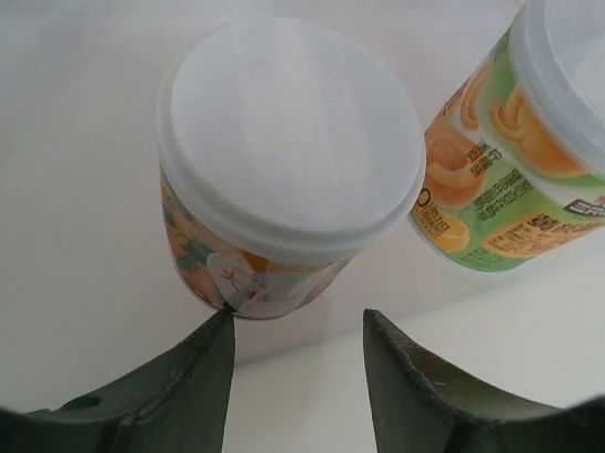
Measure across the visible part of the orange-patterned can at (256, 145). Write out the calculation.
Physical size ≈ 5.3 cm
Endpoints: (181, 64), (356, 253)
Apparent size = √((356 − 181)² + (253 − 64)²) = 258 px
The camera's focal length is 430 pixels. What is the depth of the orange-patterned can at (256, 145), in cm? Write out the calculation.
Distance = focal length × physical size / apparent size = 430 × 5.3 / 258 = 8.8 cm
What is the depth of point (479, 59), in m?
0.228
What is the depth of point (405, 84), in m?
0.210
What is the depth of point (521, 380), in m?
0.176
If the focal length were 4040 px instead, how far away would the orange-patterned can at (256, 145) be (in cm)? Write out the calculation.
Distance = focal length × physical size / apparent size = 4040 × 5.3 / 258 = 83.0 cm
